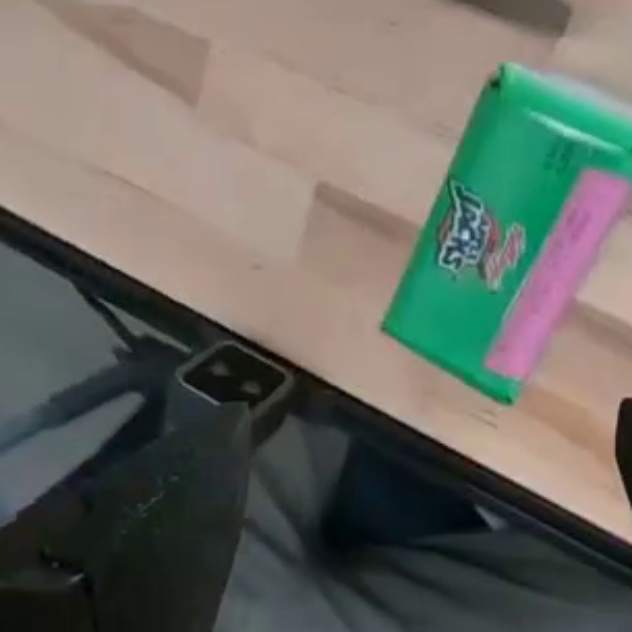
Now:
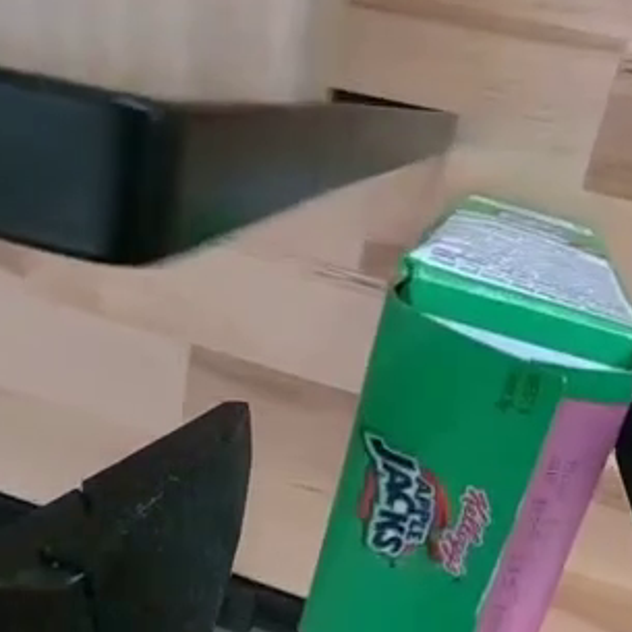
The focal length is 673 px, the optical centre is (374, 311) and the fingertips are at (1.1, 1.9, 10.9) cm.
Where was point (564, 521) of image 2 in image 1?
[575, 258]
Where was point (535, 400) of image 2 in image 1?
[568, 163]
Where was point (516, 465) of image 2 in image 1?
[548, 210]
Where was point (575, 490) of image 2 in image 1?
[586, 237]
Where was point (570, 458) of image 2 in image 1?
[585, 212]
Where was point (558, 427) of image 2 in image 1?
[580, 188]
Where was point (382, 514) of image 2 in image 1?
[452, 240]
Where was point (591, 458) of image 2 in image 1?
[601, 217]
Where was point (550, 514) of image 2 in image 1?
[565, 251]
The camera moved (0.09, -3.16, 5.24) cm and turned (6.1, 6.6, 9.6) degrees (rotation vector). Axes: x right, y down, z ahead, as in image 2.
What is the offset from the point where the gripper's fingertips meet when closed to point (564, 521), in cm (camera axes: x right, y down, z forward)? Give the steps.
Same point in image 1: (575, 258)
Lens distortion: small
With the camera's turn undone = (575, 258) rotated by (-6.1, -6.6, -9.6) degrees = (487, 305)
Shift in y = 305 − 521 = -216 px
Pixels from centre = 305 − 311 = -6 px
Depth = (focal length × move down − pixels from centre × move ahead) / shift = (673 × (-3.16) − (-6) × 5.24) / (-216) = (-2126.68 − (-31.44)) / (-216) = -2095.24 / (-216) = 9.7 cm
Right of the camera = (x − centre x) × depth / focal length = (564 − 374) × 9.7 / 673 = 2.7 cm
Down from the camera = (y − centre y) × depth / focal length = (521 − 311) × 9.7 / 673 = 3.0 cm
From the fingertips = (right, down, depth) − fingertips = (2.7, 3.0, 9.7) − (1.1, 1.9, 10.9) = (1.6, 1.1, -1.2) cm
Between the fingers? yes
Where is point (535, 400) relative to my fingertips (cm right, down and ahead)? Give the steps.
Same point in image 1: (568, 163)
Lens distortion: small
With the camera's turn undone = (568, 163) rotated by (-6.1, -6.6, -9.6) degrees = (464, 217)
Shift in y = 217 − 400 = -183 px
Pixels from centre = 217 − 311 = -94 px
Depth = (focal length × move down − pixels from centre × move ahead) / shift = (673 × (-3.16) − (-94) × 5.24) / (-183) = (-2126.68 − (-492.56)) / (-183) = -1634.12 / (-183) = 8.9 cm
Right of the camera = (x − centre x) × depth / focal length = (535 − 374) × 8.9 / 673 = 2.1 cm
Down from the camera = (y − centre y) × depth / focal length = (400 − 311) × 8.9 / 673 = 1.2 cm
From the fingertips = (right, down, depth) − fingertips = (2.1, 1.2, 8.9) − (1.1, 1.9, 10.9) = (1.0, -0.7, -2.0) cm
Between the fingers? maybe
